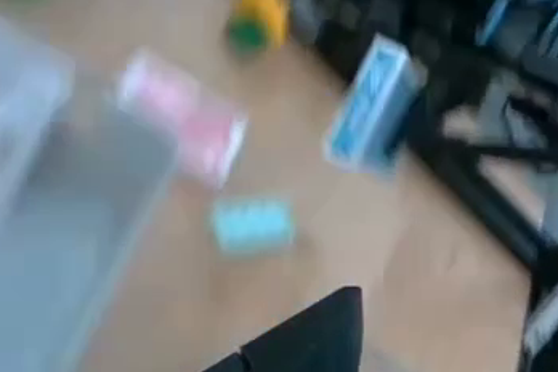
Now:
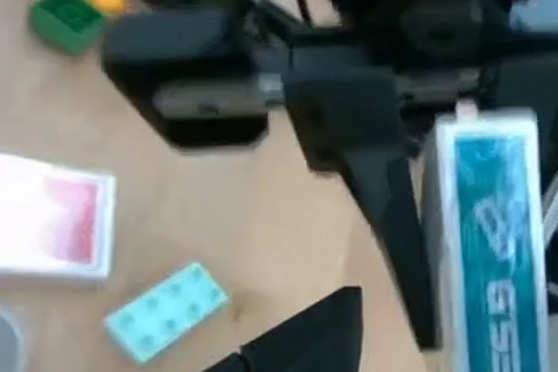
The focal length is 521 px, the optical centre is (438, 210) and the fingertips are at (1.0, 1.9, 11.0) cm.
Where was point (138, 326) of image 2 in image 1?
[231, 223]
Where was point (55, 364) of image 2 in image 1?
[168, 225]
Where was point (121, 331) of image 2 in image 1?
[218, 218]
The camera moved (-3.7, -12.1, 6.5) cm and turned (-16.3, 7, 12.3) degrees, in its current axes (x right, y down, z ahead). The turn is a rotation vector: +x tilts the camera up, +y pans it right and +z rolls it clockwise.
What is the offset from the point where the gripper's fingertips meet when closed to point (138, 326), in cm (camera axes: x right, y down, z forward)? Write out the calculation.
Same point in image 1: (231, 223)
Lens distortion: small
Corrected for the turn = (231, 223) rotated by (16.3, -7, -12.3) degrees = (139, 125)
Shift in y = 125 - 326 = -201 px
Pixels from centre = 125 - 210 = -85 px
Depth = (focal length * move down - pixels from centre * move ahead) / shift = (521 * (-12.1) - (-85) * 6.5) / (-201) = (-6304.1 - (-552.5)) / (-201) = -5751.6 / (-201) = 28.6 cm
Right of the camera = (x - centre x) * depth / focal length = (138 - 438) * 28.6 / 521 = -16.5 cm
Down from the camera = (y - centre y) * depth / focal length = (326 - 210) * 28.6 / 521 = 6.4 cm
From the fingertips = (right, down, depth) - fingertips = (-16.5, 6.4, 28.6) - (1.0, 1.9, 11.0) = (-17.5, 4.5, 17.6) cm
Would the fingertips close on that exact spot? no
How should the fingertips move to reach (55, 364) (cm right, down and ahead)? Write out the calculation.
Same point in image 1: (168, 225)
Lens distortion: small
Corrected for the turn = (168, 225) rotated by (16.3, -7, -12.3) degrees = (70, 141)
Shift in y = 141 - 364 = -223 px
Pixels from centre = 141 - 210 = -69 px
Depth = (focal length * move down - pixels from centre * move ahead) / shift = (521 * (-12.1) - (-69) * 6.5) / (-223) = (-6304.1 - (-448.5)) / (-223) = -5855.6 / (-223) = 26.3 cm
Right of the camera ≈ -19.6 cm
Down from the camera ≈ 7.9 cm
From the fingertips = (right, down, depth) - fingertips = (-19.6, 7.9, 26.3) - (1.0, 1.9, 11.0) = (-20.6, 6.0, 15.3) cm
Would the fingertips close on that exact spot? no
